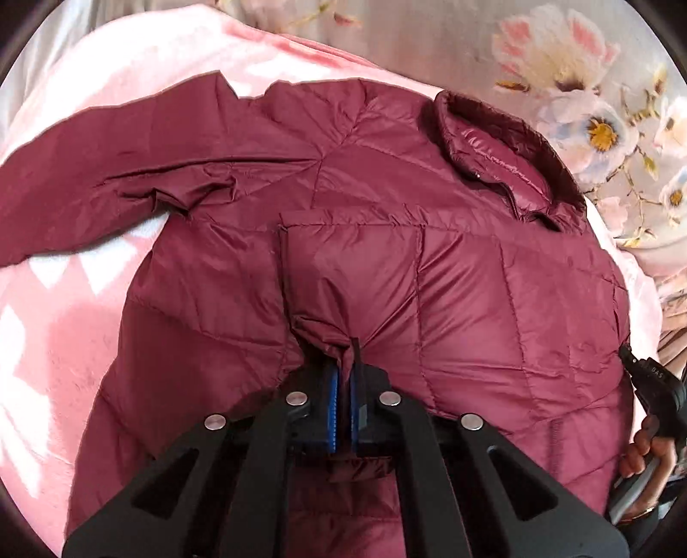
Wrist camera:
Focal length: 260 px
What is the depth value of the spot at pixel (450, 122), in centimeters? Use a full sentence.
The estimated depth of the spot at pixel (450, 122) from the camera is 20.6 centimeters.
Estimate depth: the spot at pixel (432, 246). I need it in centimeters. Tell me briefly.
The spot at pixel (432, 246) sits 13.7 centimeters from the camera.
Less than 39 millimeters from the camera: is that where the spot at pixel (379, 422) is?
no
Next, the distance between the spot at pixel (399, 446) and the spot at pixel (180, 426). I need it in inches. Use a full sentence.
The straight-line distance between the spot at pixel (399, 446) and the spot at pixel (180, 426) is 3.2 inches.
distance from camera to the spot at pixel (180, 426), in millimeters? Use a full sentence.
Measured from the camera, the spot at pixel (180, 426) is 76 millimeters away.
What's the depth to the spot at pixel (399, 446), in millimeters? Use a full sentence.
Seen from the camera, the spot at pixel (399, 446) lies at a depth of 60 millimeters.
